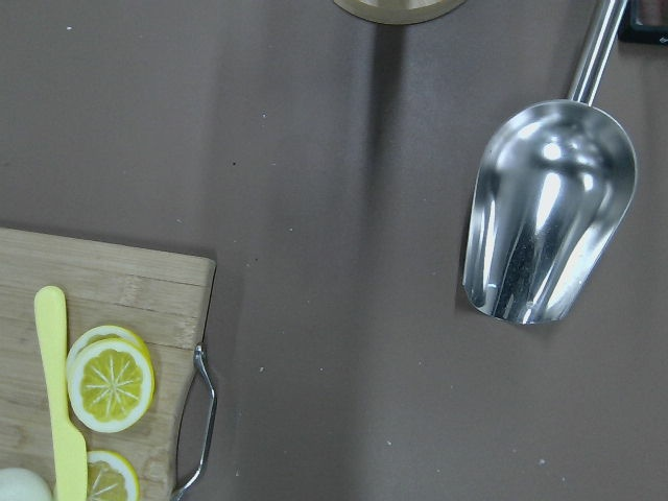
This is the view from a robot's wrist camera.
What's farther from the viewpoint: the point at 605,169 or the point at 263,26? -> The point at 263,26
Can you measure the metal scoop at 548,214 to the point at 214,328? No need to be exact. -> 0.25 m
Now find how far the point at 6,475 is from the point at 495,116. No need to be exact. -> 0.42 m
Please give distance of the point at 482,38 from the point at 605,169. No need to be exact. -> 0.14 m
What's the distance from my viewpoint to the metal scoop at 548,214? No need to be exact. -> 0.32 m
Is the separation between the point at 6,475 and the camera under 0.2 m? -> No
